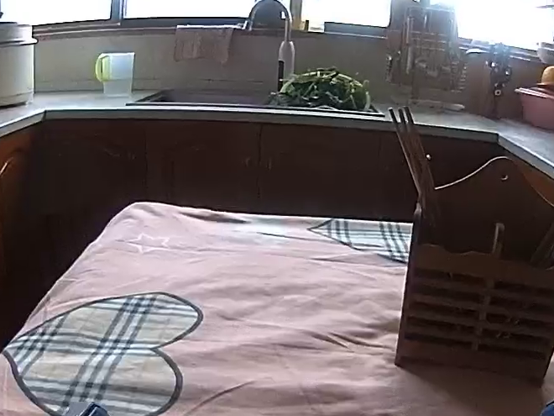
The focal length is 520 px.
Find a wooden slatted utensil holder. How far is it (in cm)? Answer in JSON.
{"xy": [492, 311], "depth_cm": 42.1}
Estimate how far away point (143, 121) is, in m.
1.46
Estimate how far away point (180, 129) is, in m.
1.47
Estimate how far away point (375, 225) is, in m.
0.78
